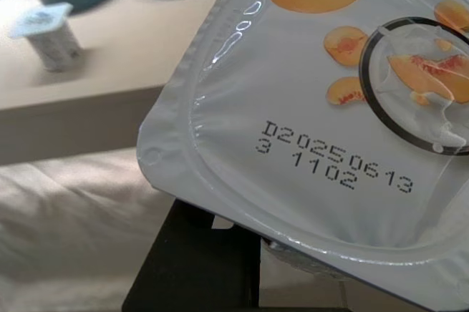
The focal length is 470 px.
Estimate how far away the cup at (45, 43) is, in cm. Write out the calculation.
Actual span ≈ 7.8 cm
Edges: (38, 7), (52, 71)
Apparent span = √((52 - 38)² + (71 - 7)²) = 66 px
Depth = focal length · actual span / apparent span = 470 · 7.8 / 66 = 55.5 cm
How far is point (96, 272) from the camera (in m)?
0.920
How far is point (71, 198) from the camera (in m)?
0.870
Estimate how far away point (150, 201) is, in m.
0.851
